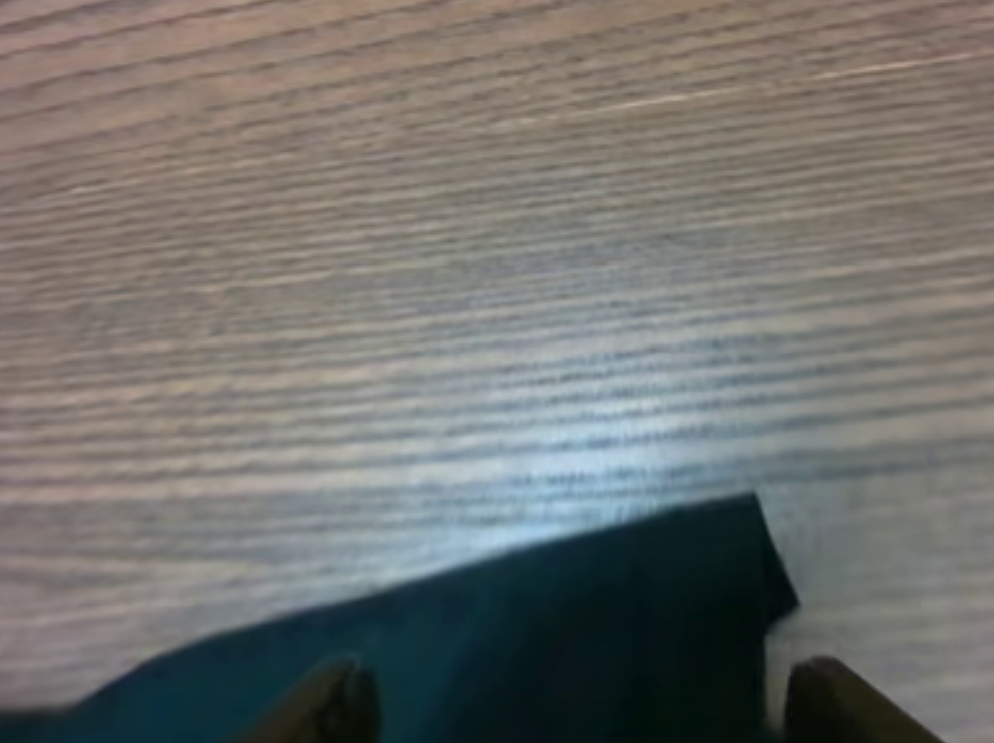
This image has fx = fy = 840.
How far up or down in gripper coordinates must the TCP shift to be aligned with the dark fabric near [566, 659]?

down by 4.4cm

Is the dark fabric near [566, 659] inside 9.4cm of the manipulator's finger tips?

yes

